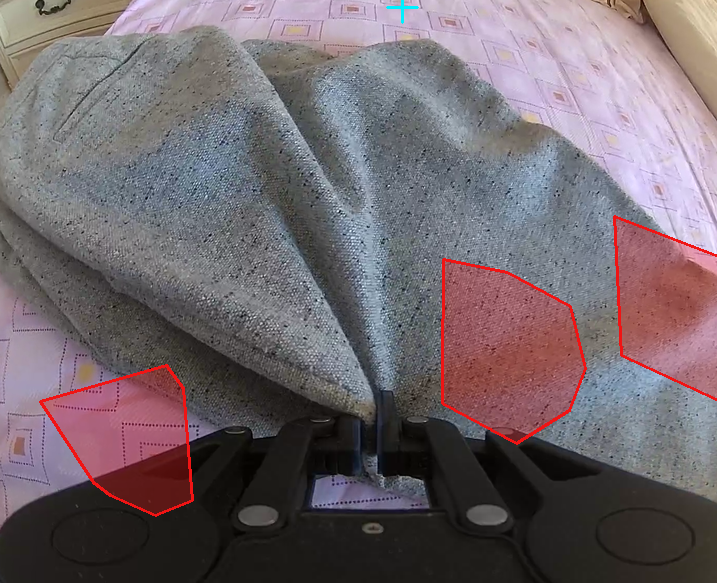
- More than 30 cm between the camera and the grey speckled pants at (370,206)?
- no
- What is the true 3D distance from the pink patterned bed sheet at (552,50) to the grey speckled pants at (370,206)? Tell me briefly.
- 29.6 cm
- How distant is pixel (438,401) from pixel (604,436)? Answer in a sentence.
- My estimate is 9.0 cm.
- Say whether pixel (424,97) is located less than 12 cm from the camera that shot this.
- no
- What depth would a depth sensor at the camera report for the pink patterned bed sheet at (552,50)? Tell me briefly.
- Approximately 29.0 cm.
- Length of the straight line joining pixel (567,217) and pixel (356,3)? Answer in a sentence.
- That's roughly 24.3 cm.
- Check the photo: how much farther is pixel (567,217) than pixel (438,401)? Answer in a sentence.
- It's 4.2 cm deeper.
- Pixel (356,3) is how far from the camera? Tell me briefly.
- Somewhere near 26.1 cm.
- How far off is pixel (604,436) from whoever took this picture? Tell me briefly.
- Roughly 14.9 cm.
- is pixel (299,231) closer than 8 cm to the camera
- no
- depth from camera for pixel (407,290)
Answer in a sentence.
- It's about 15.7 cm away.
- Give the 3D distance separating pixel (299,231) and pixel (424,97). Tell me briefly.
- Approximately 10.9 cm.
